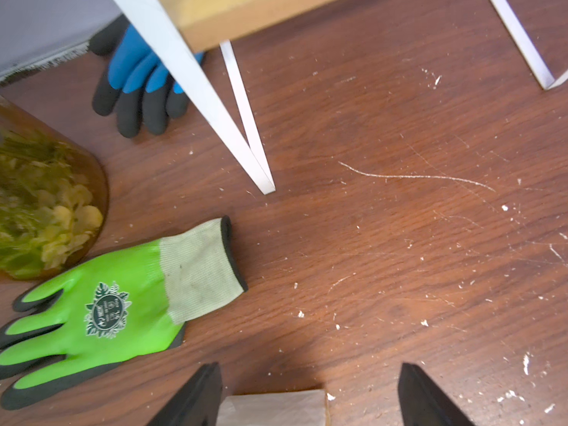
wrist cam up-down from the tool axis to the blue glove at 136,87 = up by 3.2 in
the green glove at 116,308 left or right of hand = left
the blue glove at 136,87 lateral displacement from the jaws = left by 6.6 in
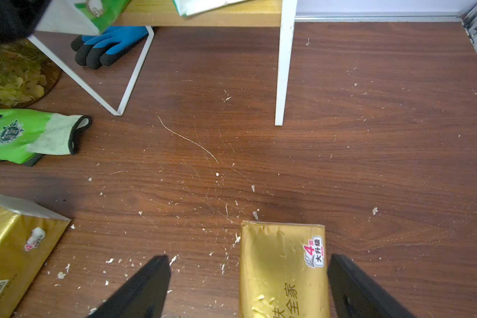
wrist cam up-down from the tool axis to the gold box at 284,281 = down by 3.0 in
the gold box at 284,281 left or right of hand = right
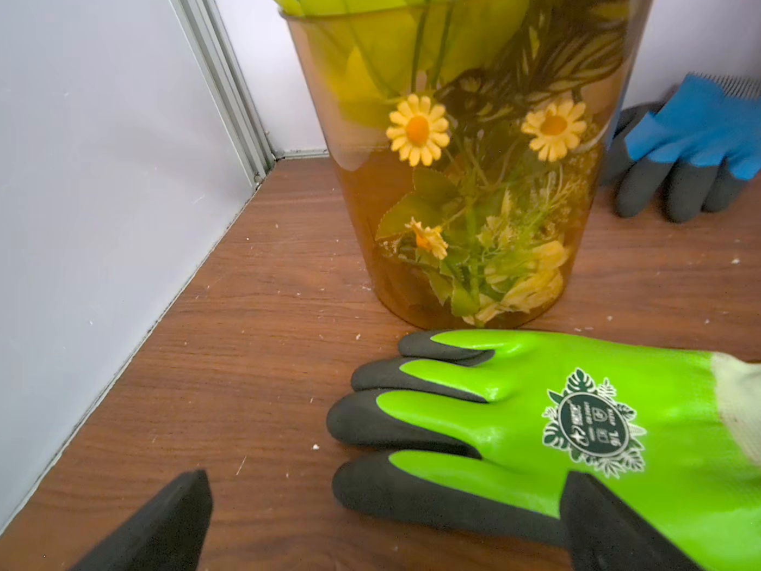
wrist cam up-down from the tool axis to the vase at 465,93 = up by 3.2 in
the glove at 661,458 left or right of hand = right
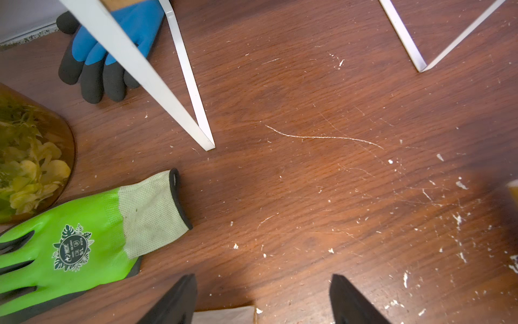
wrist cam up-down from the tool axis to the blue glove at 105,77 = up by 3.4 in
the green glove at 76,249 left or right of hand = left
